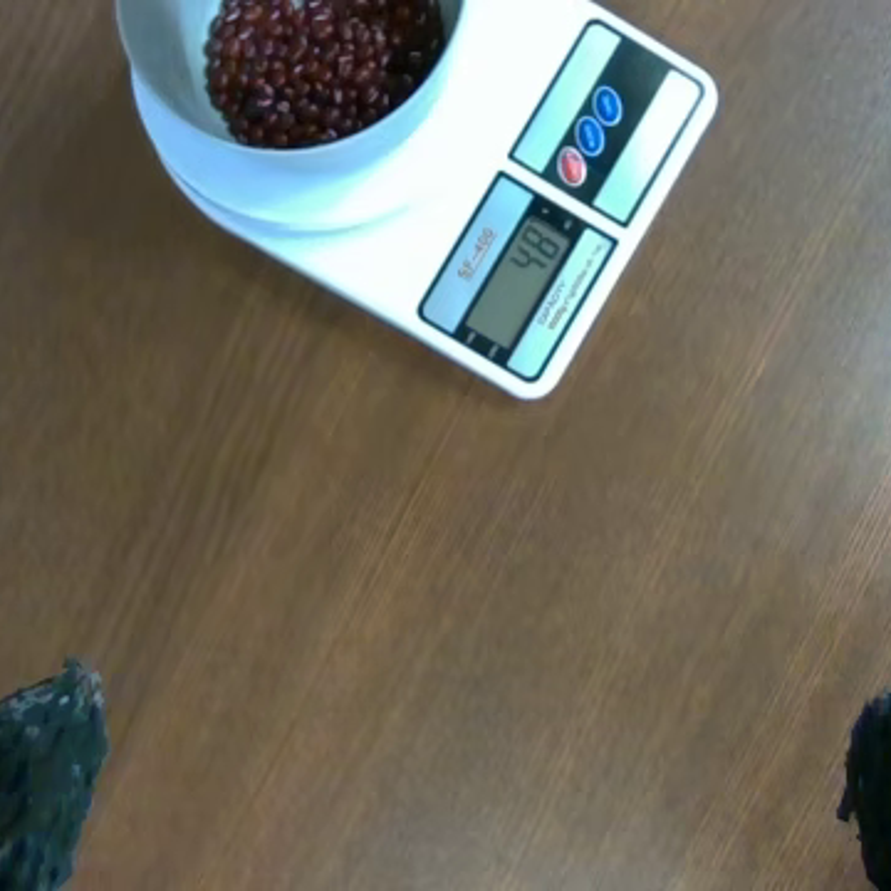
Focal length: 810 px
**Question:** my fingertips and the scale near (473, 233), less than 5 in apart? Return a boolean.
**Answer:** false

